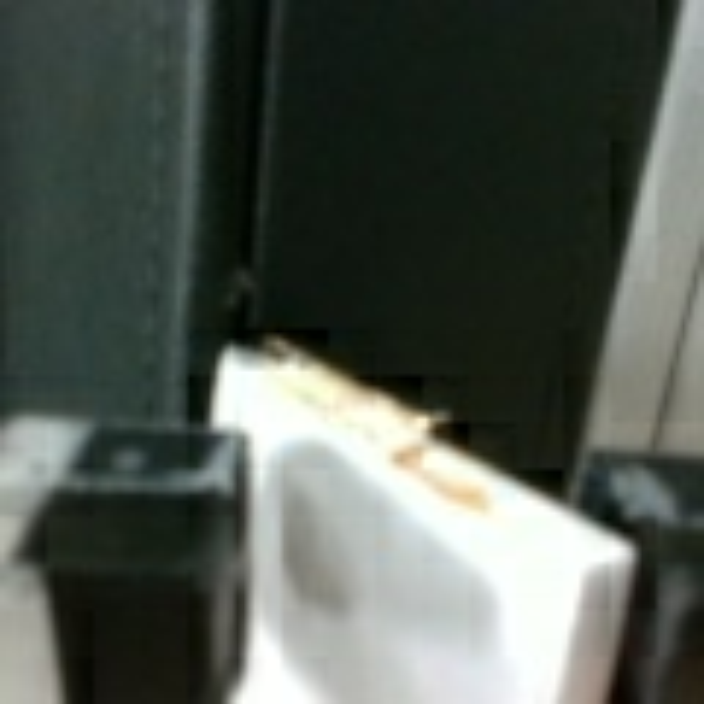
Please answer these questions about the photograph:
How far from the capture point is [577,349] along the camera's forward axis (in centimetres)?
9.2

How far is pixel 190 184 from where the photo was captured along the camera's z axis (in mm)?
71

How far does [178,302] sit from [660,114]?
49 millimetres

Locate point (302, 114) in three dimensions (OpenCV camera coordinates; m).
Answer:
(-0.006, -0.021, 0.071)

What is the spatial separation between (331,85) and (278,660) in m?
0.045

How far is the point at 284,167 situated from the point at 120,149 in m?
0.021

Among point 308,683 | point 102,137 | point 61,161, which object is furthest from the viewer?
point 61,161

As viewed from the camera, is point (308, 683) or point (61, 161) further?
point (61, 161)

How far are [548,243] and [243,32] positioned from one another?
35 millimetres

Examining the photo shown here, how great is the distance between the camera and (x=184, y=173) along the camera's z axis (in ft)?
0.233

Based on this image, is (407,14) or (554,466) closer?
(407,14)

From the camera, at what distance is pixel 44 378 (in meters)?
0.135

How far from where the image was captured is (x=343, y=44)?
0.070 metres

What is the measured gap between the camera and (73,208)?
0.346ft

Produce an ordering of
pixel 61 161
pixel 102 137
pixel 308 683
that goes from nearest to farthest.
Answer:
pixel 308 683
pixel 102 137
pixel 61 161

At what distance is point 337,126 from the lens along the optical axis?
72 millimetres

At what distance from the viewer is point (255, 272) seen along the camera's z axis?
74 mm

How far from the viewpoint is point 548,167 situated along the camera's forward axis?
8.3 centimetres

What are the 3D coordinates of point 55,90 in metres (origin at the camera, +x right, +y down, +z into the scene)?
(-0.041, -0.036, 0.113)

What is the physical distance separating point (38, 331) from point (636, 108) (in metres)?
0.096

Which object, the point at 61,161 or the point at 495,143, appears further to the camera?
the point at 61,161

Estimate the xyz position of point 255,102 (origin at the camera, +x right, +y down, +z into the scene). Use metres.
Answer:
(-0.010, -0.022, 0.069)
